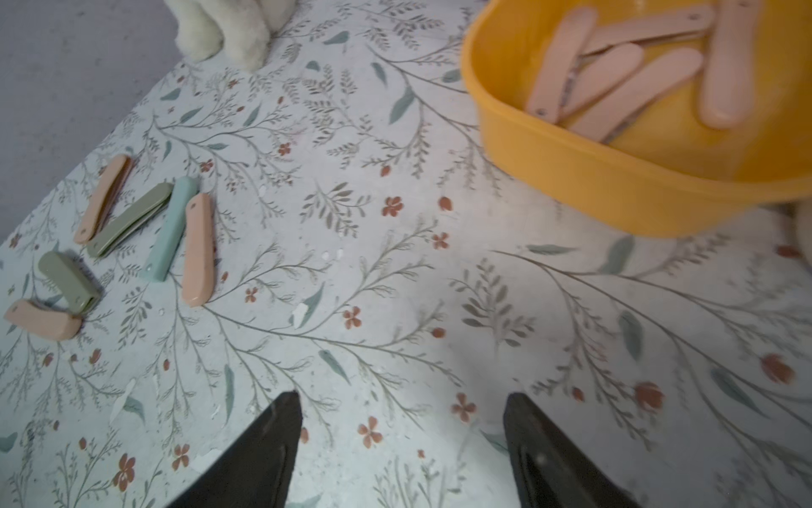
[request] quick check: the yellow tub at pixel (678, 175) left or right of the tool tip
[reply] right
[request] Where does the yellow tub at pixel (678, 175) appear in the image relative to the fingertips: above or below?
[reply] above
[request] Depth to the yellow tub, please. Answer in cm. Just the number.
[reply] 10.7
